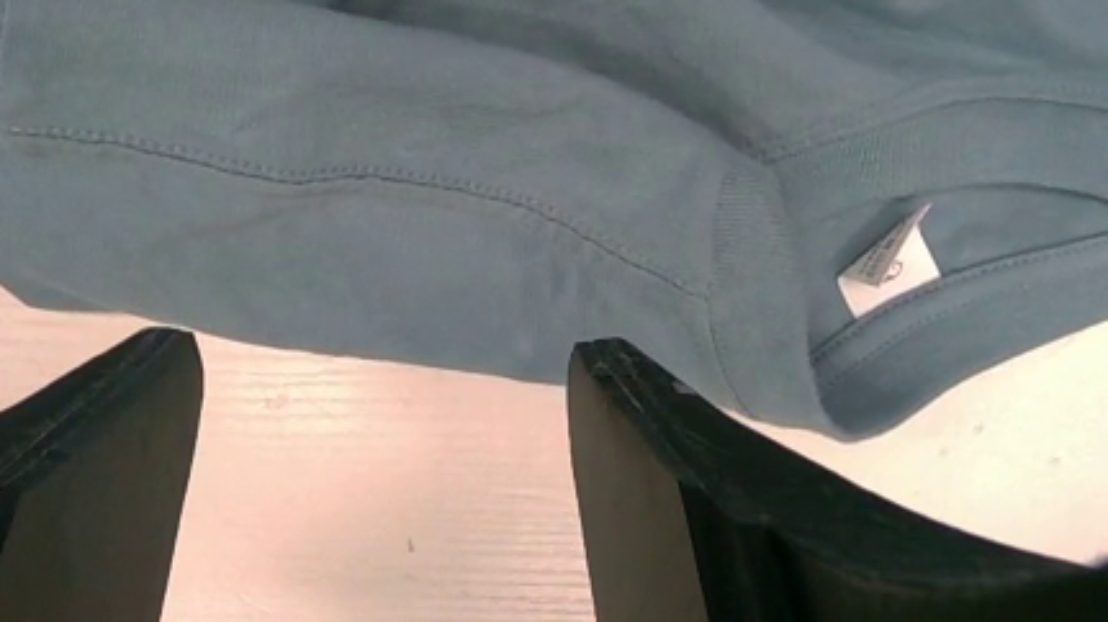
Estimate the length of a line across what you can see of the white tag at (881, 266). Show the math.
Actual span: about 2.5 cm
Opposite edges: (838, 288), (926, 244)
Apparent span = sqrt((926 - 838)^2 + (288 - 244)^2) = 98 px
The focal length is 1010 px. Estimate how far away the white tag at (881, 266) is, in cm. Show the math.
Depth = focal length * actual span / apparent span = 1010 * 2.5 / 98 = 25.8 cm
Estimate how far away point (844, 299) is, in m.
0.26
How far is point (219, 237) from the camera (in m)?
0.22
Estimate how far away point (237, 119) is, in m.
0.20
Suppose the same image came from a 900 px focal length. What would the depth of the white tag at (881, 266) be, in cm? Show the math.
Depth = focal length * actual span / apparent span = 900 * 2.5 / 98 = 23.0 cm
